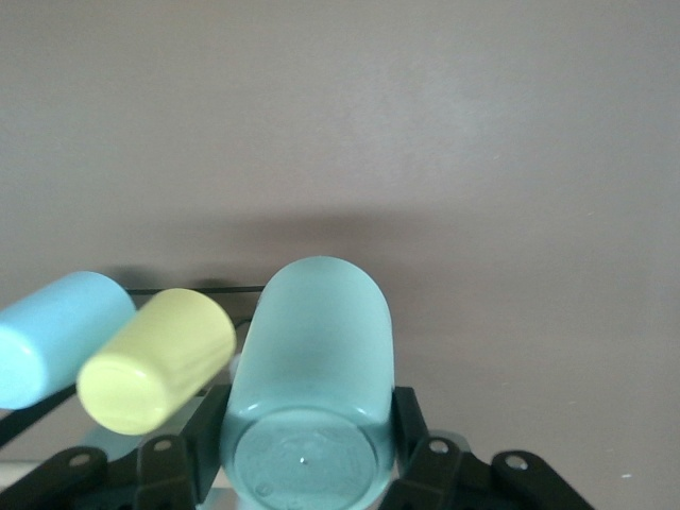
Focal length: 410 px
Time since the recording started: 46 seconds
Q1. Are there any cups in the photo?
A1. Yes, there are cups in the photo.

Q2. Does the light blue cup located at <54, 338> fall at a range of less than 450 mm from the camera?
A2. Yes.

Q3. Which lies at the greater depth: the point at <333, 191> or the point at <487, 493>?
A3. point at <333, 191>

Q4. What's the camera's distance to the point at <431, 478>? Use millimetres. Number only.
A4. 100

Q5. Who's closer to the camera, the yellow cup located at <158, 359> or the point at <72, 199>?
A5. yellow cup located at <158, 359>

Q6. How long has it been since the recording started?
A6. It has been 46 seconds since the recording started.

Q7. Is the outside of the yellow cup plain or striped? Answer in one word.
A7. Plain

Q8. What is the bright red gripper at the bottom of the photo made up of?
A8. The gripper is black, not red.

